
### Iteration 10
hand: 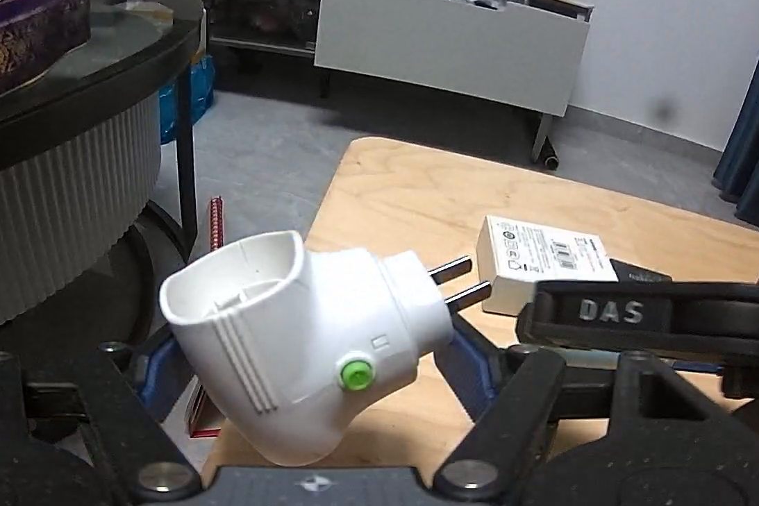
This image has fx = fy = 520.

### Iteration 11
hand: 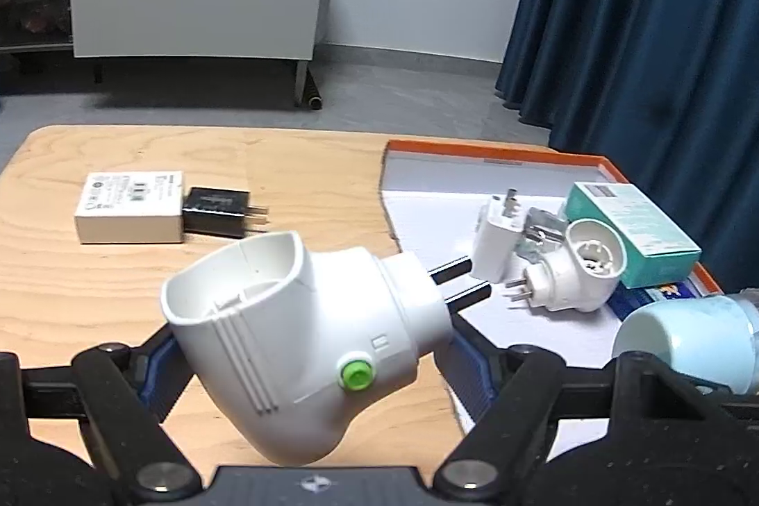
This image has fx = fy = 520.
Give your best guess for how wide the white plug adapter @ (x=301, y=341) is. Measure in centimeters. 6.1
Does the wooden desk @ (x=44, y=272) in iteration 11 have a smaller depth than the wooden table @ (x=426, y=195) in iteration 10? yes
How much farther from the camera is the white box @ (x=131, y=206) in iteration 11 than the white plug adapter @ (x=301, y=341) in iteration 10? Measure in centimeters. 23.1
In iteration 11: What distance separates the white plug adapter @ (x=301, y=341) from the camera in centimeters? 11.0
